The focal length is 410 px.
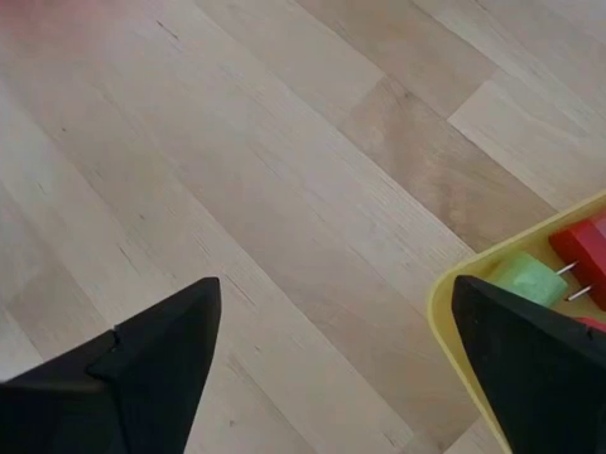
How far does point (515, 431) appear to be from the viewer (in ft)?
0.267

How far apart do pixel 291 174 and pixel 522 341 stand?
190 millimetres

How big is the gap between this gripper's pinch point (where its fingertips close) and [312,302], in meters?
0.129

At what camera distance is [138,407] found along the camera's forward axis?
0.214 ft

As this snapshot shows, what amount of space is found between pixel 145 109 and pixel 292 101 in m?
0.102

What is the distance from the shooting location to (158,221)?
0.263m

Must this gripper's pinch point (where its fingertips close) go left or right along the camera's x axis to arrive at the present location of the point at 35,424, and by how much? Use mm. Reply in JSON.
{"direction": "left", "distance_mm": 40}

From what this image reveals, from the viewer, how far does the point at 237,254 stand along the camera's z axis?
0.249 metres

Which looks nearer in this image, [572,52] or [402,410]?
[402,410]

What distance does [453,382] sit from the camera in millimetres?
215

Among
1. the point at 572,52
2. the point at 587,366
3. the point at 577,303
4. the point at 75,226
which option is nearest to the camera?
the point at 587,366

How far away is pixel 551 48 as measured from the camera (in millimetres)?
241

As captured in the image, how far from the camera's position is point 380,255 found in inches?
9.24

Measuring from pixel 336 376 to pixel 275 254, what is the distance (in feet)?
0.254

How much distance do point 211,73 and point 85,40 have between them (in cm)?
10.7

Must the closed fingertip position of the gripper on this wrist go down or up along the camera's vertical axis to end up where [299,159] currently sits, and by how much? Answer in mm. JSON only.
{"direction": "up", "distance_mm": 61}

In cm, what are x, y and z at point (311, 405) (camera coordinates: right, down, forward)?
(0.5, 9.8, 22.5)

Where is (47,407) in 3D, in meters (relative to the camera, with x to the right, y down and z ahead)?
(-0.029, 0.020, 0.046)

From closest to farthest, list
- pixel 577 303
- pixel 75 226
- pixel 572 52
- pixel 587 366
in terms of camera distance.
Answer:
1. pixel 587 366
2. pixel 577 303
3. pixel 572 52
4. pixel 75 226

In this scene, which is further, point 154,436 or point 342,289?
point 342,289

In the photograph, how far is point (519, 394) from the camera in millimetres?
80

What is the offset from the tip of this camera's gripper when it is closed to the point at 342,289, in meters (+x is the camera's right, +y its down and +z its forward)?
(0.012, 0.017, 0.126)

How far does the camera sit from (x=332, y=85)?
0.261 meters

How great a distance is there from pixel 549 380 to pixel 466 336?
0.029 meters

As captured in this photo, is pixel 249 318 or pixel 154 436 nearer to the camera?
pixel 154 436

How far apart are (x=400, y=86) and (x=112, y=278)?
21.7 cm

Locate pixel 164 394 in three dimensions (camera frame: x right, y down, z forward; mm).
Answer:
(-25, 30, 74)
